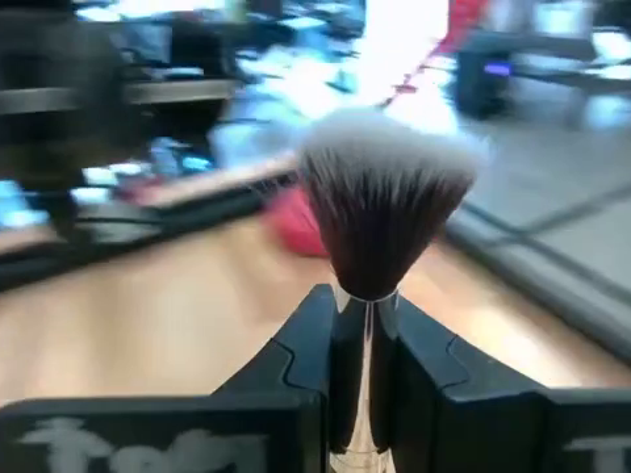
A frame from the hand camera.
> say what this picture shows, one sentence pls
A black gripper has a brush with dark, white-tipped bristles between its fingers, with a blurry, cluttered workspace behind it.
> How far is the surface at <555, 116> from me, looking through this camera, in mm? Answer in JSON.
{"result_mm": 3105}
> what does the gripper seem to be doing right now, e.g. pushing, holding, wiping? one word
Holding
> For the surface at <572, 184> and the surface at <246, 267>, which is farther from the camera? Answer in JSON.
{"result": "surface at <572, 184>"}
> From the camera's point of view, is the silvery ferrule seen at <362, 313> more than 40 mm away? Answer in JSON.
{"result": true}
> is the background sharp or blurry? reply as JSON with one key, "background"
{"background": "blurry"}
